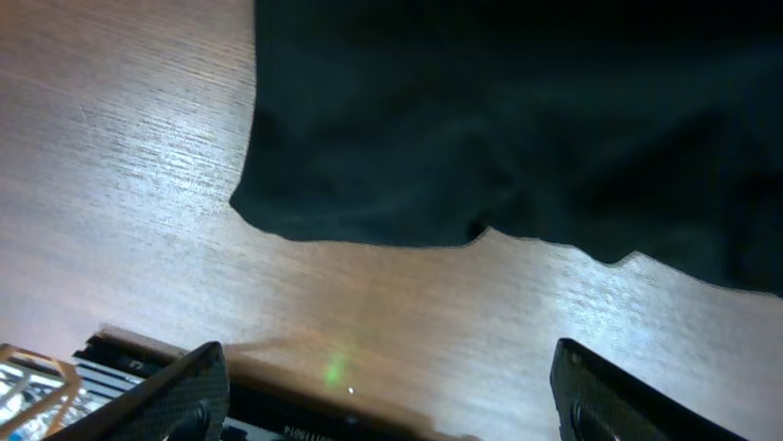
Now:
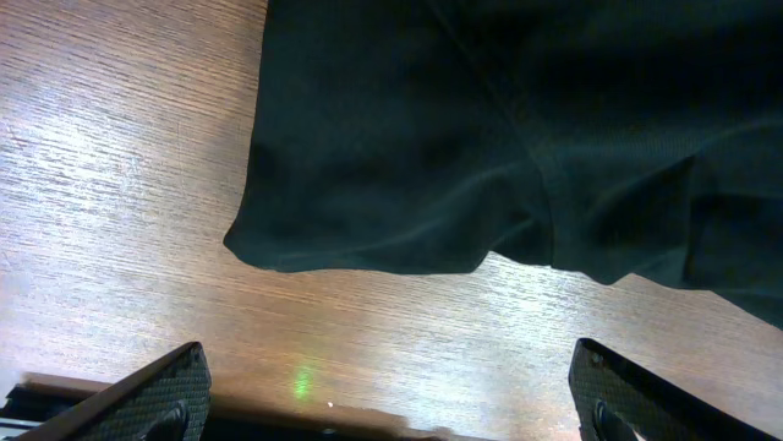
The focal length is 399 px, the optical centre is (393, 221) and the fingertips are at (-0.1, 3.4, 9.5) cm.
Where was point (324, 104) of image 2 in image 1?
[305, 64]
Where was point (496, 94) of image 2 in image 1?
[446, 40]
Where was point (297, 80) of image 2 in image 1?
[282, 42]
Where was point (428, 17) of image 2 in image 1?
out of view
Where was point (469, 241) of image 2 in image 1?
[453, 208]
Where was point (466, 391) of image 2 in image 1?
[490, 396]
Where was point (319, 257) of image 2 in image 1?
[315, 223]
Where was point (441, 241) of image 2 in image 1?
[427, 209]
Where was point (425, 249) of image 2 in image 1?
[413, 217]
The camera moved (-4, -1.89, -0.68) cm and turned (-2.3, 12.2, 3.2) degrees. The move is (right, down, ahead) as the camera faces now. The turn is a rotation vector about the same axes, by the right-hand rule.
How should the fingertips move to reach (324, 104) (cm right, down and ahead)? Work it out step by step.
Match in image 1: (305, 64)
Lens distortion: small
With the camera's turn undone = (305, 64) rotated by (2.3, -12.2, -3.2) degrees = (197, 40)
Parallax in x = 197 - 324 = -127 px
Pixels from centre = 197 - 393 = -196 px
Depth = (focal length × move right - pixels from centre × move ahead) / parallax = (399 × (-4) - (-196) × (-0.68)) / (-127) = (-1596 - 133.28) / (-127) = -1729.28 / (-127) = 13.6 cm
Right of the camera = (x - centre x) × depth / focal length = (324 - 393) × 13.6 / 399 = -2.4 cm
Down from the camera = (y - centre y) × depth / focal length = (104 - 221) × 13.6 / 399 = -4.0 cm
Offset = (right, down, depth) - fingertips = (-2.4, -4.0, 13.6) - (-0.1, 3.4, 9.5) = (-2.3, -7.4, 4.1) cm
Is that point where the fingertips would close? no
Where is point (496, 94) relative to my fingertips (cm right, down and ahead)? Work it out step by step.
Match in image 1: (446, 40)
Lens distortion: small
With the camera's turn undone = (446, 40) rotated by (2.3, -12.2, -3.2) degrees = (350, 20)
Parallax in x = 350 - 496 = -146 px
Pixels from centre = 350 - 393 = -43 px
Depth = (focal length × move right - pixels from centre × move ahead) / parallax = (399 × (-4) - (-43) × (-0.68)) / (-146) = (-1596 - 29.24) / (-146) = -1625.24 / (-146) = 11.1 cm
Right of the camera = (x - centre x) × depth / focal length = (496 - 393) × 11.1 / 399 = 2.9 cm
Down from the camera = (y - centre y) × depth / focal length = (94 - 221) × 11.1 / 399 = -3.5 cm
Offset = (right, down, depth) - fingertips = (2.9, -3.5, 11.1) - (-0.1, 3.4, 9.5) = (3.0, -6.9, 1.6) cm
Is that point where the fingertips would close? no
